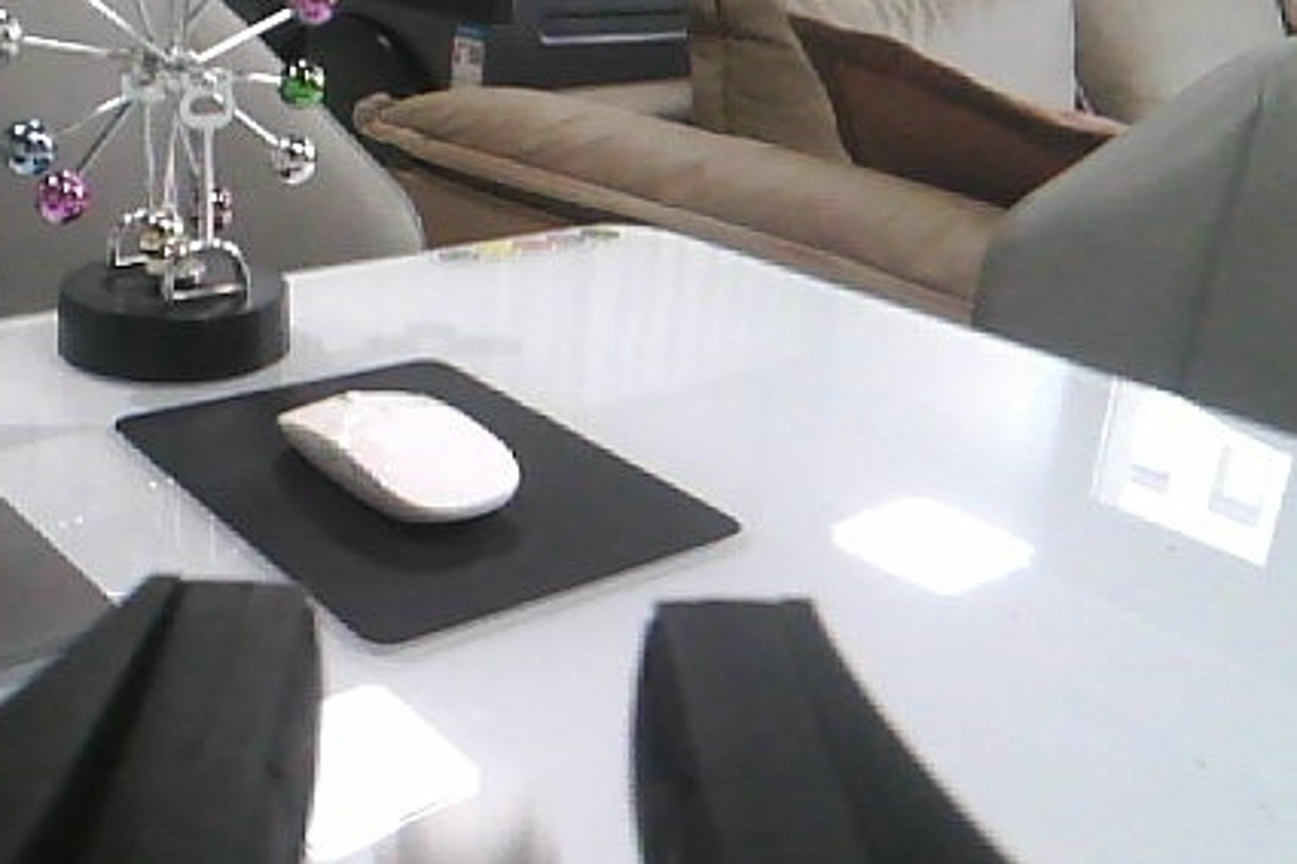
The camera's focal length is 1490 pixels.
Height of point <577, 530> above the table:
0.00 meters
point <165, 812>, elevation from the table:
0.19 meters
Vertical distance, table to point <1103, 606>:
0.00 meters
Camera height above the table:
0.25 meters
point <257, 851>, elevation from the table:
0.19 meters
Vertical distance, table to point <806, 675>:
0.19 meters
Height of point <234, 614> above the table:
0.19 meters
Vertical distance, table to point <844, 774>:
0.19 meters
